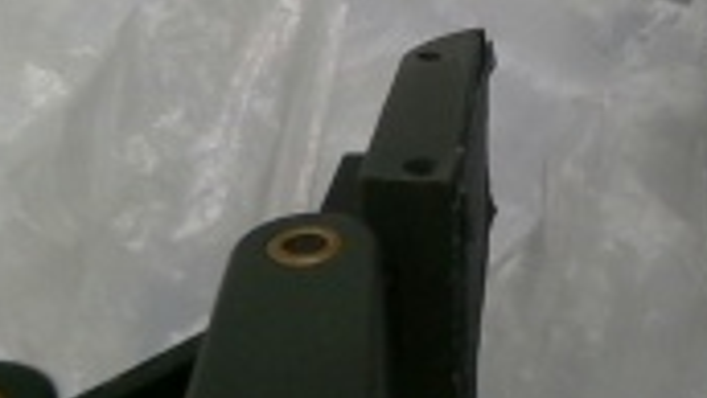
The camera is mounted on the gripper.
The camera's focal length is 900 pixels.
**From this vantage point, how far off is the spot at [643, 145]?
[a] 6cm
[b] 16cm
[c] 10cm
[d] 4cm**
c

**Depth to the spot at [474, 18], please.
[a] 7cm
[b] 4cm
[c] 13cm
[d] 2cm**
c

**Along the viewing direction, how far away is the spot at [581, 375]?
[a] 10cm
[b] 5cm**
a

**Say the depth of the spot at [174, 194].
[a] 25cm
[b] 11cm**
b

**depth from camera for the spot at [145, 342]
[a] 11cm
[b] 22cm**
a

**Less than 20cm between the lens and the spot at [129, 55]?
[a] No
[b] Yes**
b

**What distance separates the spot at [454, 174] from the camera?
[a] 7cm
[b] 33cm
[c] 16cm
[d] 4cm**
a

